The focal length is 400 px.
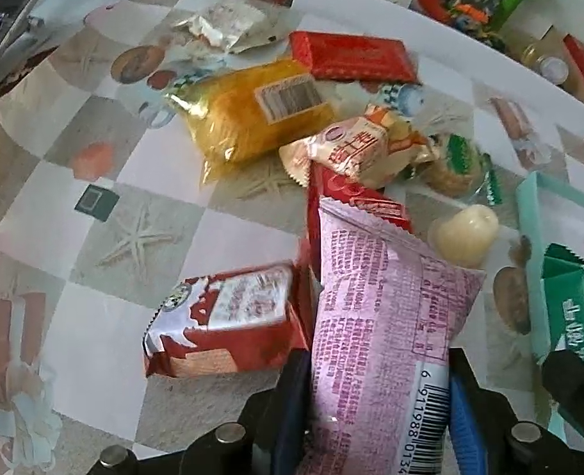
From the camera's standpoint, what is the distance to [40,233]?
0.638ft

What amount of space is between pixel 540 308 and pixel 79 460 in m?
0.281

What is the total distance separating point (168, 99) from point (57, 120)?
3.56 inches

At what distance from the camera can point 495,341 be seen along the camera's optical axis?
0.216 meters

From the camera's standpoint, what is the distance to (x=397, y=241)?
0.385 ft

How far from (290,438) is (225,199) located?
0.166 meters

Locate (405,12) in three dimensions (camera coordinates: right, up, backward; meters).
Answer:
(0.106, 0.237, -0.351)

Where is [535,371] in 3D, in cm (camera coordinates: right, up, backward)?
(15.5, -8.8, -20.9)

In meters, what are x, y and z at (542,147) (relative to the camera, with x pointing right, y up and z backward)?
(0.250, 0.097, -0.334)

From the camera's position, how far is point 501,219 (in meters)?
0.275

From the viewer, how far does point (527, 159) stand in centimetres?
31.9

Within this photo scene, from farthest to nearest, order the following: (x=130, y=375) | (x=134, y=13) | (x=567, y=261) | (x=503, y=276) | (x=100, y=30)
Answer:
(x=134, y=13) → (x=100, y=30) → (x=503, y=276) → (x=130, y=375) → (x=567, y=261)

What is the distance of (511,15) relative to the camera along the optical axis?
0.546 metres

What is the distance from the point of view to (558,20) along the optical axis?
0.516 m

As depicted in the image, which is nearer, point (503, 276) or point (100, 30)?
point (503, 276)

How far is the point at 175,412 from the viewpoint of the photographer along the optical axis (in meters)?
0.167

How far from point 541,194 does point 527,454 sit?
291mm

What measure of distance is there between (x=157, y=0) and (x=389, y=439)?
0.399 meters

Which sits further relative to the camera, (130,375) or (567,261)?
(130,375)

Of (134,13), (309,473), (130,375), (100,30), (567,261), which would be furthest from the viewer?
(134,13)

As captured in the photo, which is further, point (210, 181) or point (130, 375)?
point (210, 181)

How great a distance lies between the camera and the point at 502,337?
21.9 cm
